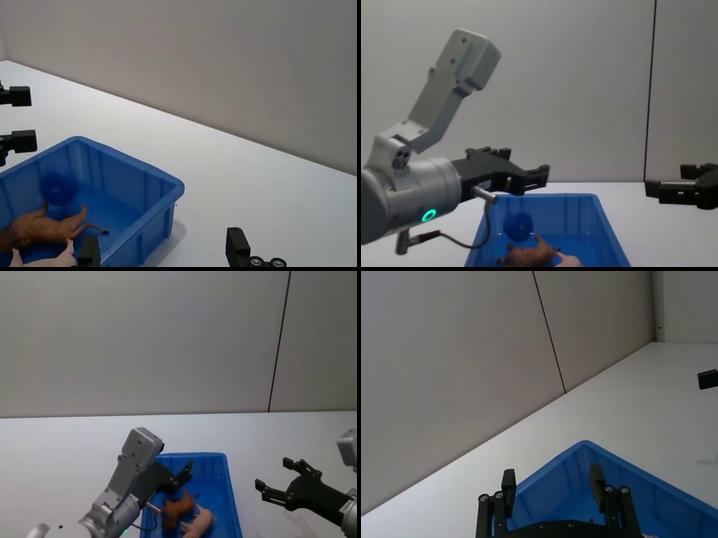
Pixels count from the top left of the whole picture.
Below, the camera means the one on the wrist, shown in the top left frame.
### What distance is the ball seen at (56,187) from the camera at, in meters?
I'd estimate 0.370m.

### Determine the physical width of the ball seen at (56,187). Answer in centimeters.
Around 4.7cm across.

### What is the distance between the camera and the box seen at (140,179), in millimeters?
The depth is 368mm.

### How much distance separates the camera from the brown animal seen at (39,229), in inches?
The brown animal seen at (39,229) sits about 13.0in away.

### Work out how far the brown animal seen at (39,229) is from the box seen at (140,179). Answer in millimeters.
I get 126mm.

